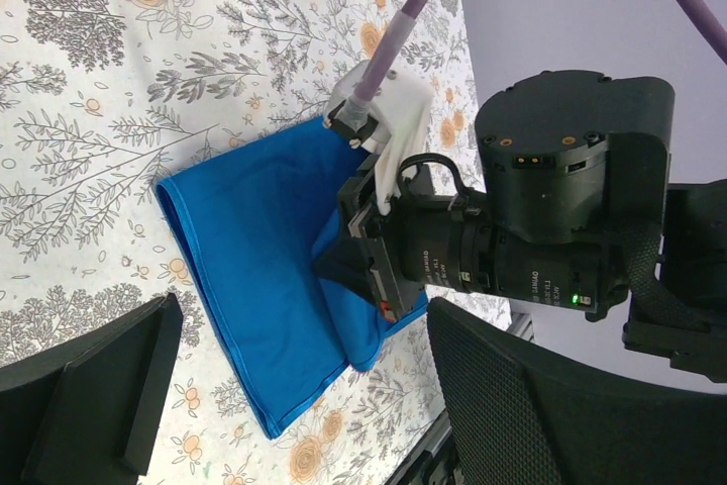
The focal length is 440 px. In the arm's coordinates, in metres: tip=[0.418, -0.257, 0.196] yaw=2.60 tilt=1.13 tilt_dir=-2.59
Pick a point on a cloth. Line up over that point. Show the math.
Cloth: pixel (249, 204)
Where the gripper would land: (105, 287)
Error right in the picture ≈ 0.110 m
Error up in the picture ≈ 0.065 m
Picture right, in the arm's axes = (cos(yaw), sin(yaw)) = (cos(2.60), sin(2.60)) = (-0.857, 0.516)
Picture up, in the arm's axes = (-sin(yaw), cos(yaw)) = (-0.516, -0.857)
Move = error right × picture right + error up × picture up = 0.110 × (-0.857, 0.516) + 0.065 × (-0.516, -0.857) = (-0.128, 0.001) m
Goal = tip + move = (0.418, -0.257) + (-0.128, 0.001) = (0.290, -0.256) m
Length of the move = √((-0.128)² + 0.001²) = 0.128 m
Already lined up (within 0.02 m)? 0.128 ≥ 0.02, so no
